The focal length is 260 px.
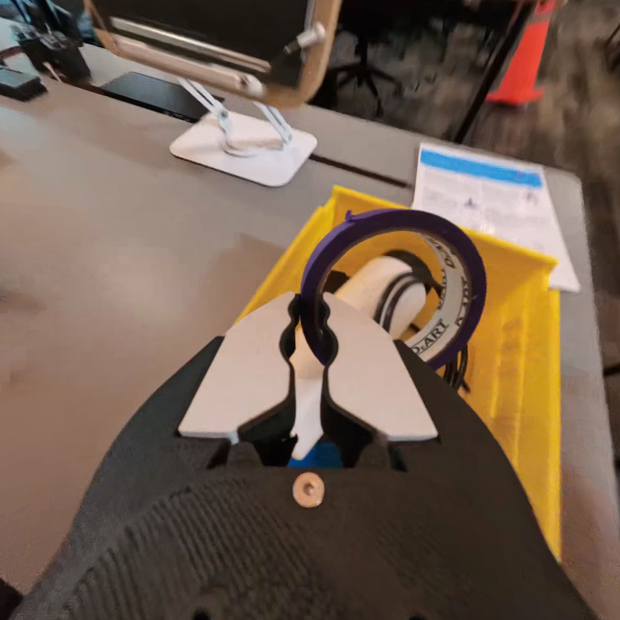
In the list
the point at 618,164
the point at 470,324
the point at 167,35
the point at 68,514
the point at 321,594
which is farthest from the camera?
the point at 618,164

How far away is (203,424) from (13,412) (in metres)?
0.313

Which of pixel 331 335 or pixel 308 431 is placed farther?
pixel 308 431

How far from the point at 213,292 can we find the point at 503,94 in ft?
9.747

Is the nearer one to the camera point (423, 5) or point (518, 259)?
point (518, 259)

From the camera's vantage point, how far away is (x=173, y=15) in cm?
28.4

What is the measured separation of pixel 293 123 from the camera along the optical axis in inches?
20.18

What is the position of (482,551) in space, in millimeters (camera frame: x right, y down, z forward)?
(29, 40, 43)

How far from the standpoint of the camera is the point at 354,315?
0.110 meters

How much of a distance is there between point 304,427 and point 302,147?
0.469 m

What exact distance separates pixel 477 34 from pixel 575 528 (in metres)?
4.664

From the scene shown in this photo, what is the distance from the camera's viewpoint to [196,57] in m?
0.299

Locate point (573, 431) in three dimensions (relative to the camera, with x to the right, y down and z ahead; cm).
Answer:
(25.6, 11.8, 25.2)

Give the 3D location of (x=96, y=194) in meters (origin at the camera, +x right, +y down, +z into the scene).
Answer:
(-0.320, -0.173, 0.390)

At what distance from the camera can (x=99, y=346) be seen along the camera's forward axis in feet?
0.907

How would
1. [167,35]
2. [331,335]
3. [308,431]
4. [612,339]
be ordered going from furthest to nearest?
[612,339]
[167,35]
[308,431]
[331,335]

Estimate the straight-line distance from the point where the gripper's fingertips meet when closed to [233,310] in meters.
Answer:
0.182

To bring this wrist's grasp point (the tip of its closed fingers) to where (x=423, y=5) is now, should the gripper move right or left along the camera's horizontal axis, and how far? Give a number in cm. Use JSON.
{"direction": "right", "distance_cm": 50.0}

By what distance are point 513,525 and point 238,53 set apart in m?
0.408

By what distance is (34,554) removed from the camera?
0.643ft

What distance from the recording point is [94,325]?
0.944 ft

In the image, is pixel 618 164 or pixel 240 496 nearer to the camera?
pixel 240 496

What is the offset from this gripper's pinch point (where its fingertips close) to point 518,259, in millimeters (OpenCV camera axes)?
(187, -38, 87)

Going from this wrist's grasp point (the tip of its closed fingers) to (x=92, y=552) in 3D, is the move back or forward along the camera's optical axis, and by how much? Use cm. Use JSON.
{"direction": "back", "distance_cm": 10.1}

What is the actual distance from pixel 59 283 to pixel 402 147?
57.3 cm

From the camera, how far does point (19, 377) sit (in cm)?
25.8

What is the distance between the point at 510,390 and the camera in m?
0.201
